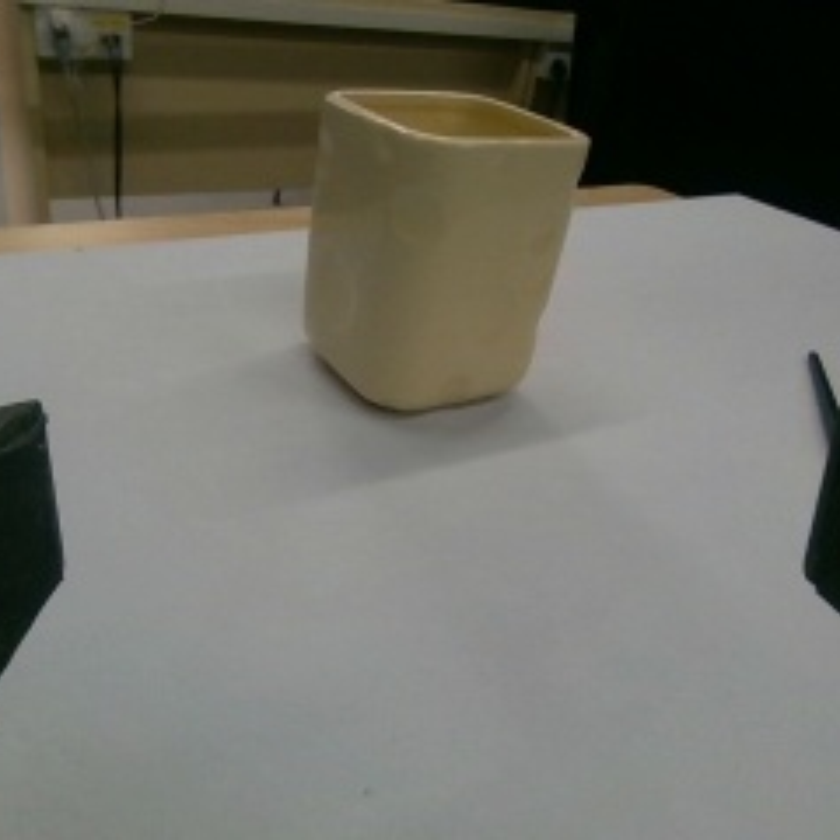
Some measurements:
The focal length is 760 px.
40 mm wide hole, the cream square-sided cup pass or not Answer: no
what depth is the cream square-sided cup at
Report lengths in millimetres. Answer: 253
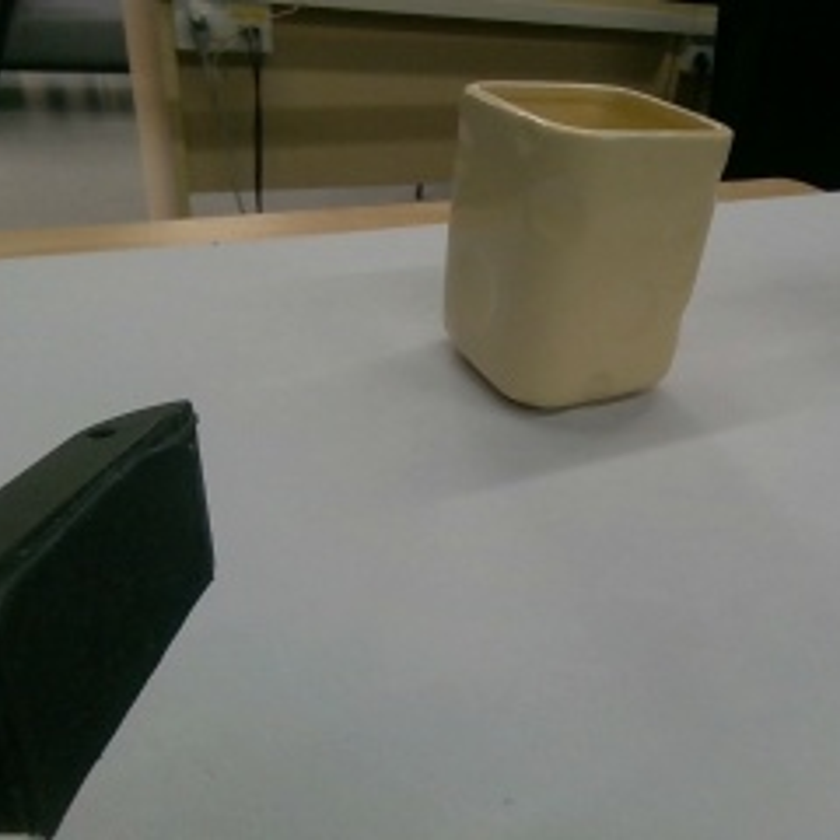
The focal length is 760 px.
what depth is the cream square-sided cup at
Report lengths in millimetres. Answer: 248
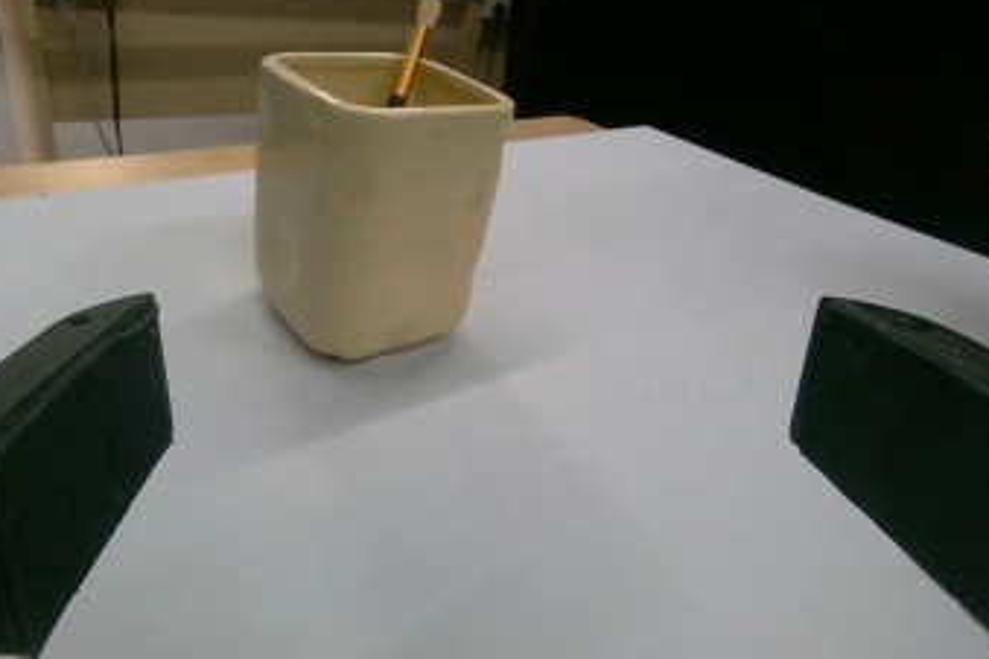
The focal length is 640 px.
what depth is the brush at
Report lengths in millimetres. Answer: 286
